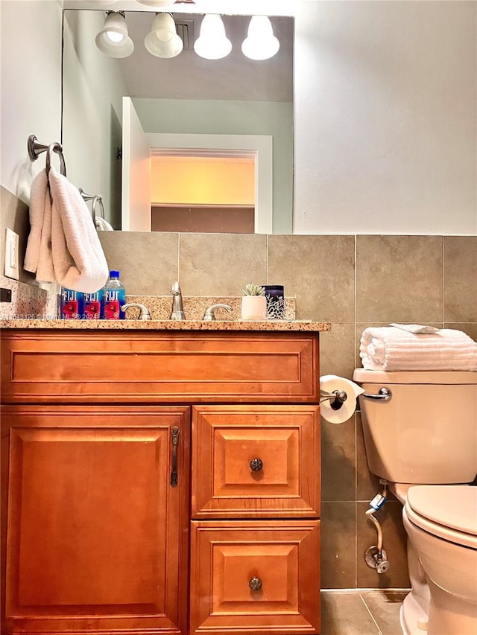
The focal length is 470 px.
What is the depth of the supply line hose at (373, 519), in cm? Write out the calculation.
Edge pixels: (384, 485), (379, 553)
Physical span ~ 21.8 cm
Apparent span = sqrt((384 - 379)**2 + (553 - 485)**2) = 68 px
Distance from the camera = focal length * physical span / apparent span = 470 * 21.8 / 68 = 150.7 cm
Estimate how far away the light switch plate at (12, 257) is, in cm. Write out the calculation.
Edge pixels: (12, 230), (11, 278)
Physical span ~ 13.0 cm
Apparent span = sqrt((12 - 11)**2 + (278 - 230)**2) = 48 px
Distance from the camera = focal length * physical span / apparent span = 470 * 13.0 / 48 = 127.3 cm
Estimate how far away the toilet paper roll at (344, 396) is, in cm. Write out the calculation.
Edge pixels: (337, 375), (337, 424)
Physical span ~ 14.2 cm
Apparent span = 424 - 375 = 49 px
Distance from the camera = focal length * physical span / apparent span = 470 * 14.2 / 49 = 136.2 cm
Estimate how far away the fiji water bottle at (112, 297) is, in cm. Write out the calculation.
Edge pixels: (115, 270), (113, 319)
Physical span ~ 16.3 cm
Apparent span = sqrt((115 - 113)**2 + (319 - 270)**2) = 49 px
Distance from the camera = focal length * physical span / apparent span = 470 * 16.3 / 49 = 156.3 cm
